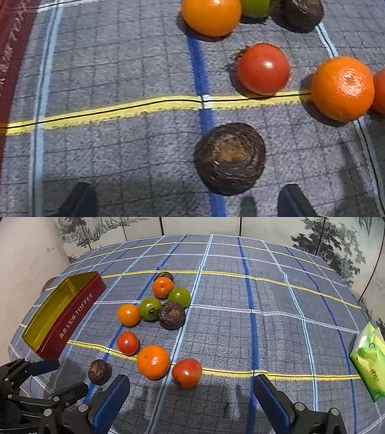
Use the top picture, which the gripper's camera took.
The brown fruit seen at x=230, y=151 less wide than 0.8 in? No.
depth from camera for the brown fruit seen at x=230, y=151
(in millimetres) The brown fruit seen at x=230, y=151 sits about 141 mm away.
